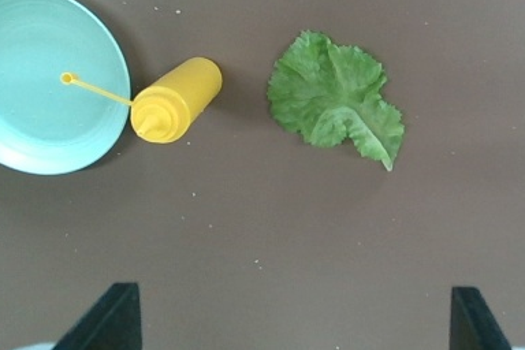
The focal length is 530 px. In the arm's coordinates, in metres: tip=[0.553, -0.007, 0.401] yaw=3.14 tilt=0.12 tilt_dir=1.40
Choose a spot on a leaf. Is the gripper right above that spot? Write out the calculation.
Leaf: at (324, 84)
Spot straight below the gripper: (328, 75)
Error right in the picture ~ -0.004 m
Error up in the picture ~ -0.009 m
Picture right, in the arm's axes = (cos(yaw), sin(yaw)) = (cos(3.14), sin(3.14)) = (-1.000, 0.002)
Picture up, in the arm's axes = (-sin(yaw), cos(yaw)) = (-0.002, -1.000)
Move = error right * picture right + error up * picture up = -0.004 * (-1.000, 0.002) + (-0.009) * (-0.002, -1.000) = (0.004, 0.009) m
Target = tip + move = (0.553, -0.007) + (0.004, 0.009) = (0.557, 0.002) m
Length of the move = sqrt(0.004**2 + 0.009**2) = 0.010 m
Lined up (within 0.02 m)? 0.010 < 0.02, so yes
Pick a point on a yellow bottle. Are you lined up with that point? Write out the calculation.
Yellow bottle: at (166, 107)
Spot straight below the gripper: (328, 75)
Error right in the picture ~ -0.123 m
Error up in the picture ~ 0.002 m
Picture right, in the arm's axes = (cos(yaw), sin(yaw)) = (cos(3.14), sin(3.14)) = (-1.000, 0.002)
Picture up, in the arm's axes = (-sin(yaw), cos(yaw)) = (-0.002, -1.000)
Move = error right * picture right + error up * picture up = -0.123 * (-1.000, 0.002) + 0.002 * (-0.002, -1.000) = (0.123, -0.002) m
Target = tip + move = (0.553, -0.007) + (0.123, -0.002) = (0.676, -0.009) m
Length of the move = sqrt(0.123**2 + (-0.002)**2) = 0.123 m
Lined up (within 0.02 m)? 0.123 >= 0.02, so no
